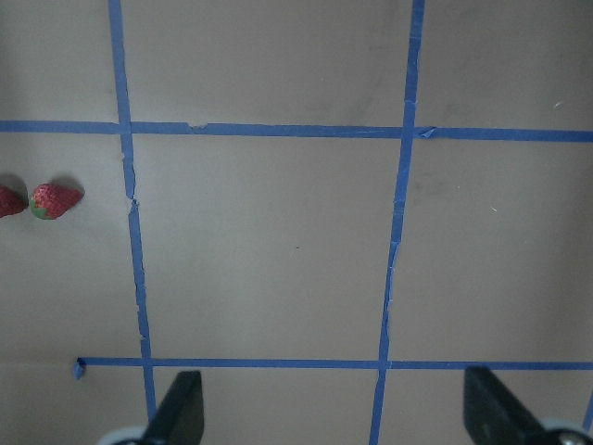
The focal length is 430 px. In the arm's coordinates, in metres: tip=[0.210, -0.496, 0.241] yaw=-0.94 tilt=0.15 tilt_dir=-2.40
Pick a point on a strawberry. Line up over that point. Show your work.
Strawberry: pixel (50, 201)
Spot straight below the gripper: (308, 221)
Offset right in the image ≈ -0.217 m
Offset up in the image ≈ 0.030 m
Image right, in the arm's axes = (cos(yaw), sin(yaw)) = (cos(-0.94), sin(-0.94)) = (0.590, -0.808)
Image up, in the arm's axes = (-sin(yaw), cos(yaw)) = (0.808, 0.590)
Move = offset right × image right + offset up × image up = -0.217 × (0.590, -0.808) + 0.030 × (0.808, 0.590) = (-0.104, 0.193) m
Goal = tip + move = (0.210, -0.496) + (-0.104, 0.193) = (0.106, -0.303) m
Length of the move = √((-0.104)² + 0.193²) = 0.219 m
Lined up before moving (within 0.02 m)? 0.219 ≥ 0.02, so no
